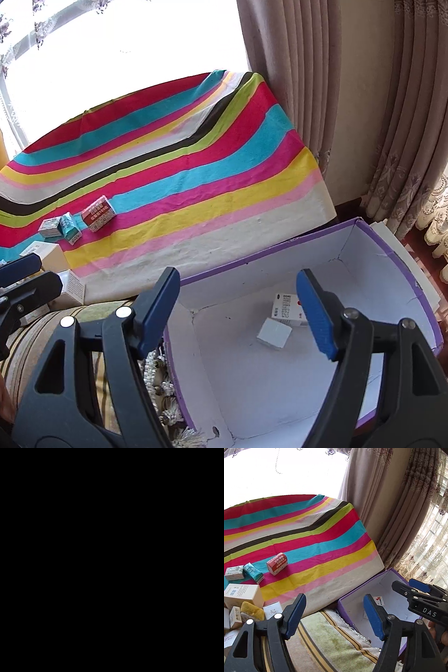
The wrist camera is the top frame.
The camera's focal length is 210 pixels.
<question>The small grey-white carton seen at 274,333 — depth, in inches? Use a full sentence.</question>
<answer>The distance from the camera to the small grey-white carton seen at 274,333 is 9.9 in.</answer>
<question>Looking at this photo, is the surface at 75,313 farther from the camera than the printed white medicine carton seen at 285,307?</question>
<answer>no</answer>
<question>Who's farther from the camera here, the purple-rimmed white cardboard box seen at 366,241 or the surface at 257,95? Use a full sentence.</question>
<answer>Comparing how far the purple-rimmed white cardboard box seen at 366,241 and the surface at 257,95 are from the camera, the farther is the surface at 257,95.</answer>
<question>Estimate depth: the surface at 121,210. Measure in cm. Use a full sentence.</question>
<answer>The surface at 121,210 has a depth from the camera of 36.3 cm.</answer>
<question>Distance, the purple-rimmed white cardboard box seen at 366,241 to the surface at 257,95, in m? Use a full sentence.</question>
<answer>The estimated distance from the surface at 257,95 to the purple-rimmed white cardboard box seen at 366,241 is 0.345 m.</answer>
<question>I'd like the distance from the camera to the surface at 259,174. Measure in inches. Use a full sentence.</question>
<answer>The estimated depth of the surface at 259,174 from the camera is 14.5 in.</answer>
